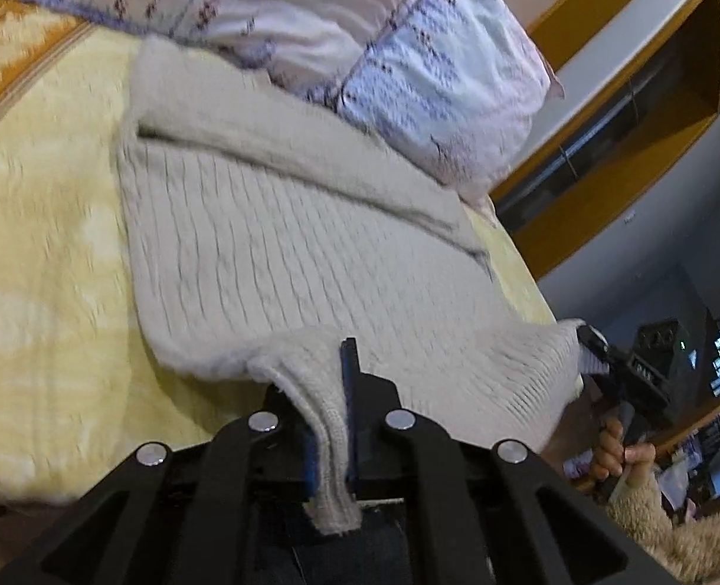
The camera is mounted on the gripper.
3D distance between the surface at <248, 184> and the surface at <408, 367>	16.8 centimeters.
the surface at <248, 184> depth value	24.1 centimeters.
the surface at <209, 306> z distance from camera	16.2 centimeters.
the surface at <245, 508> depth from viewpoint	5.6 centimeters.
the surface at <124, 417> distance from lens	11.3 centimeters.
